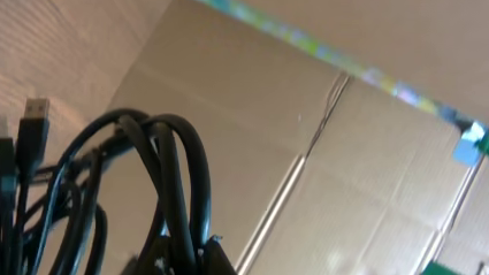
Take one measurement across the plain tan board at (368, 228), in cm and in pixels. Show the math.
True size: about 27.7 cm
Endpoints: (295, 191), (422, 256)
Apparent size = sqrt((422 - 295)^2 + (256 - 191)^2) = 143 px
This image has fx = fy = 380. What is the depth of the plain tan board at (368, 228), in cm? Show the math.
Depth = focal length * true size / apparent size = 380 * 27.7 / 143 = 73.6 cm
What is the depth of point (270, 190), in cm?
79.4
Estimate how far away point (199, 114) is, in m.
0.84
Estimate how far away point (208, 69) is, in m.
0.86
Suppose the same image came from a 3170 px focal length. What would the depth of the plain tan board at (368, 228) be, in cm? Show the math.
Depth = focal length * true size / apparent size = 3170 * 27.7 / 143 = 614.0 cm
